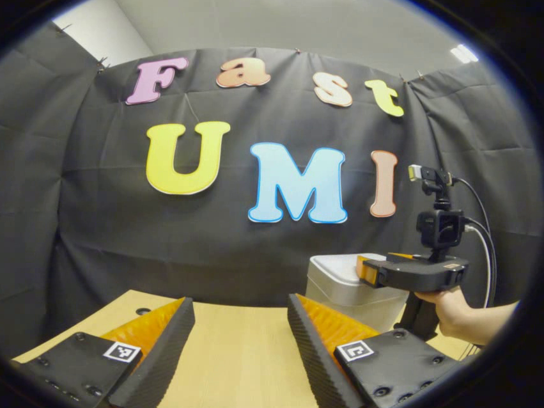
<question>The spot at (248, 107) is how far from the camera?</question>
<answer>around 738 mm</answer>
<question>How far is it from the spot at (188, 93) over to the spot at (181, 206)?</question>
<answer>around 549 mm</answer>
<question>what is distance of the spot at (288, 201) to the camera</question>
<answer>around 708 mm</answer>
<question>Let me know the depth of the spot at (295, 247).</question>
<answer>around 710 mm</answer>
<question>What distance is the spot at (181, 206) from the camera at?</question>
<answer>around 682 mm</answer>
